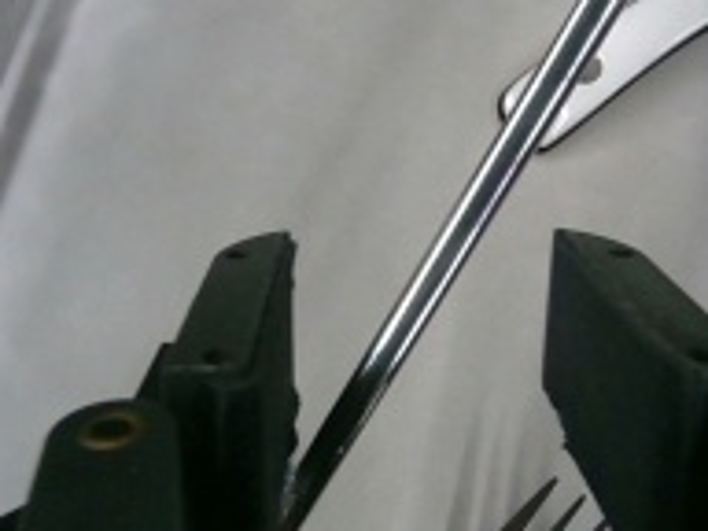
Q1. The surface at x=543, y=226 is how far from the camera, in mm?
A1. Around 173 millimetres.

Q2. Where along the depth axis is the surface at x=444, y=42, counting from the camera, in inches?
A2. Around 7.4 inches.

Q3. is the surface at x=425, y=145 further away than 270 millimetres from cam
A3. no

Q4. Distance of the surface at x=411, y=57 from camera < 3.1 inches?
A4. no

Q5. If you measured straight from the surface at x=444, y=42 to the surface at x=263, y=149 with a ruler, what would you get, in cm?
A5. roughly 5.0 centimetres

